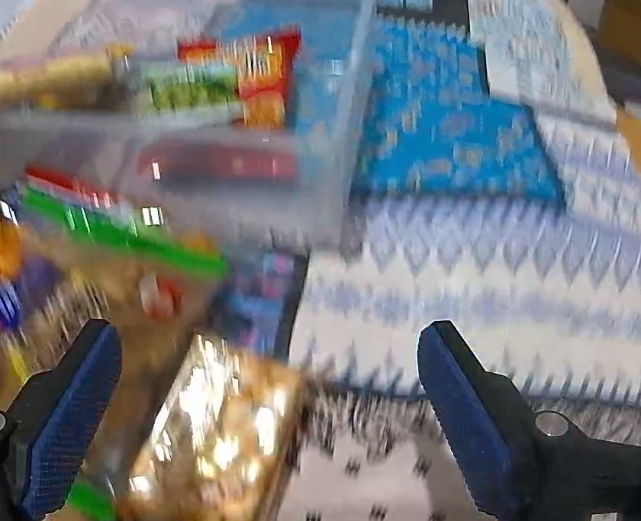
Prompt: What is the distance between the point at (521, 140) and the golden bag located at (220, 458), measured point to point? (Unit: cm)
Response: 25.3 cm

